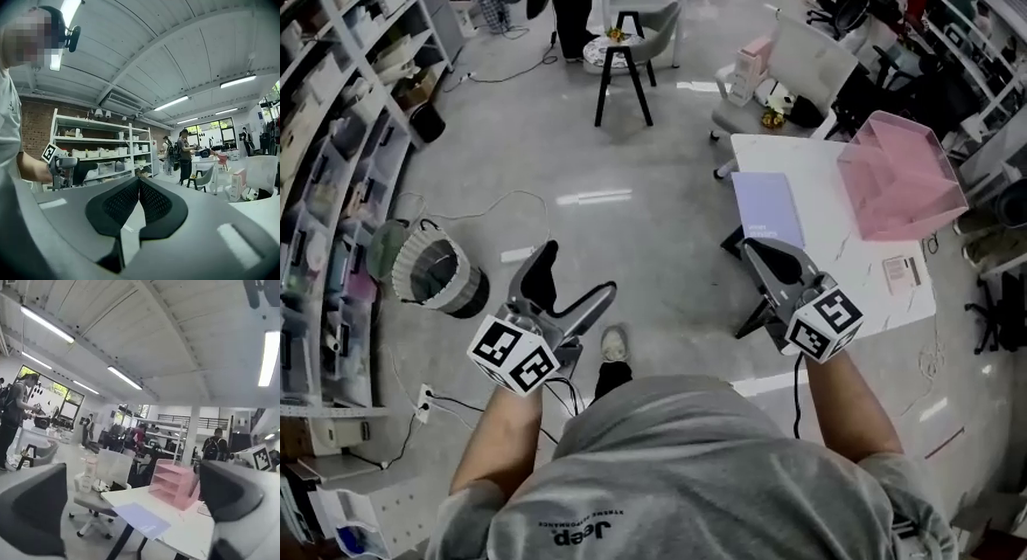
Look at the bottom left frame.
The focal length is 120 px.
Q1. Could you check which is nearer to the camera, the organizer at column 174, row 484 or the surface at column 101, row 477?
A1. organizer at column 174, row 484

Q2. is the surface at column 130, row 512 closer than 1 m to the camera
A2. Yes

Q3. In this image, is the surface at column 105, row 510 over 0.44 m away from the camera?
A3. Yes

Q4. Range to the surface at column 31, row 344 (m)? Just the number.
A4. 2.60

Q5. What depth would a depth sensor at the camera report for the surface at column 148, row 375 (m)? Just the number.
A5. 3.28

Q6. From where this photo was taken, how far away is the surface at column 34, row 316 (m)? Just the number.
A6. 1.24

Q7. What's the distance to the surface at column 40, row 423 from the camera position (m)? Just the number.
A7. 1.72

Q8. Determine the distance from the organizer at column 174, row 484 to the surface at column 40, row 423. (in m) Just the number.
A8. 2.13

